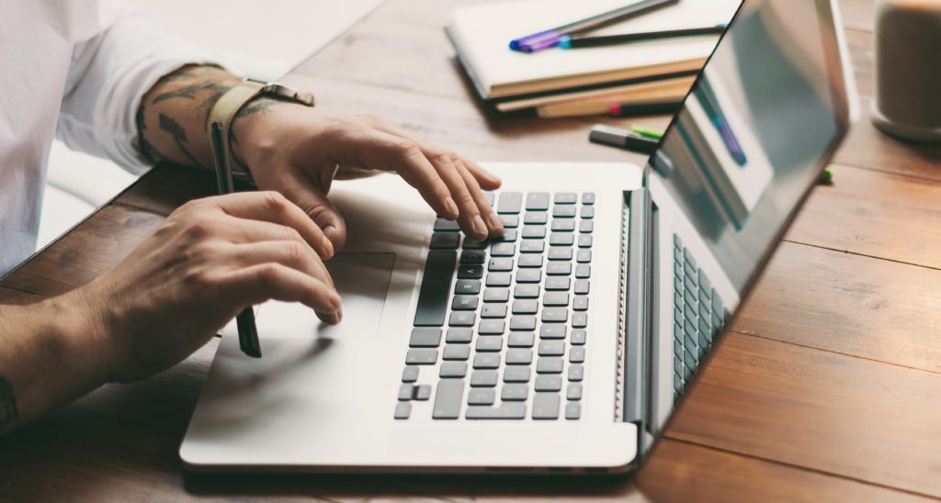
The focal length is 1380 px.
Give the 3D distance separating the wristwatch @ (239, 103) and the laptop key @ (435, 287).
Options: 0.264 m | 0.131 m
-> 0.264 m
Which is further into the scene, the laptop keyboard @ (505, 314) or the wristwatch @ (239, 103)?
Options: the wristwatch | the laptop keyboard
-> the wristwatch
